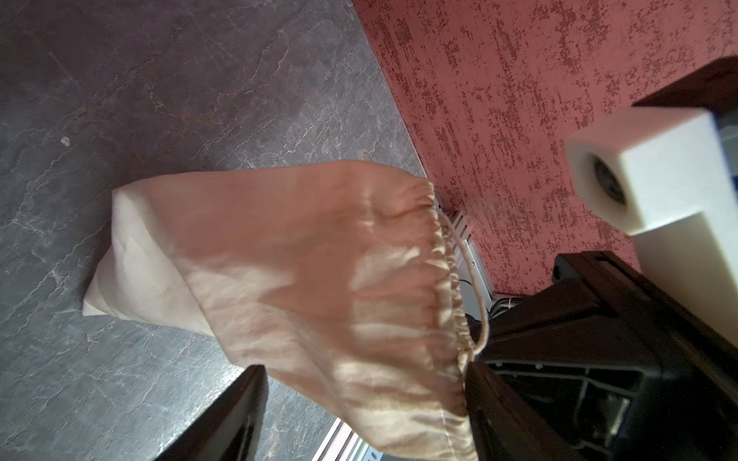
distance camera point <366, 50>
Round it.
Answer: About 0.48 metres
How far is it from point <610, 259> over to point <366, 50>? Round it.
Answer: About 0.49 metres
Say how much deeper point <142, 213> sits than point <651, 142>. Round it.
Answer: About 0.10 metres
